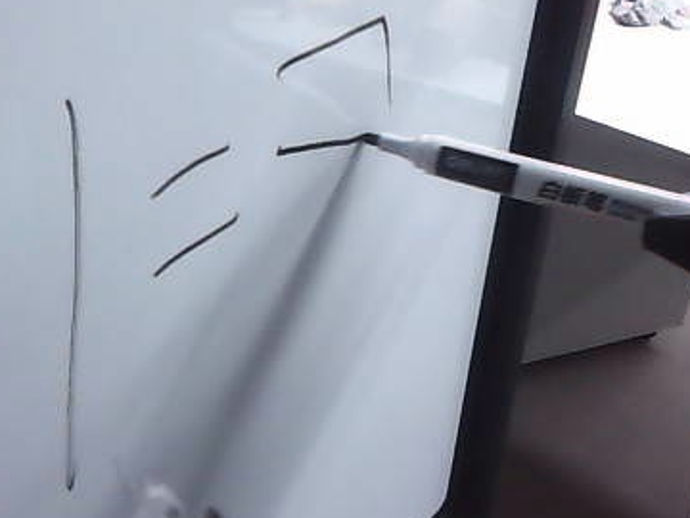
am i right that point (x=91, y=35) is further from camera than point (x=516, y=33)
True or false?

false

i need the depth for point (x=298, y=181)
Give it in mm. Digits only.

309

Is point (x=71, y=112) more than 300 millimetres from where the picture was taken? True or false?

false

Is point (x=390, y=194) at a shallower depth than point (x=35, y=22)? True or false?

false

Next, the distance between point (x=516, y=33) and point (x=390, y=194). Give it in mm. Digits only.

106

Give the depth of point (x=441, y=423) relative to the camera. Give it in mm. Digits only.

536

